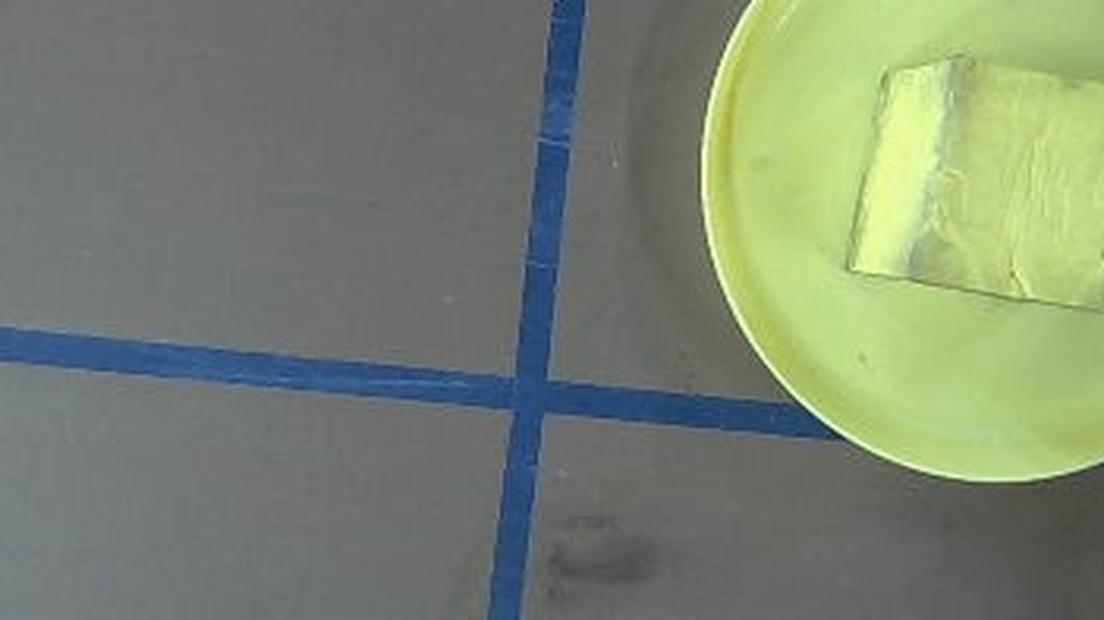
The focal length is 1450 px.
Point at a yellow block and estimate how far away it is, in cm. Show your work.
Location: (998, 187)
Edges: (981, 292), (1020, 69)
Span in the image = √((1020 - 981)² + (292 - 69)²) = 226 px
Real span ≈ 6.1 cm
Distance from the camera = focal length × real span / span in the image = 1450 × 6.1 / 226 = 39.1 cm
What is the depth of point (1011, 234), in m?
0.390
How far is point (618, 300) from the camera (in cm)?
44.1
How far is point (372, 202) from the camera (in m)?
0.433
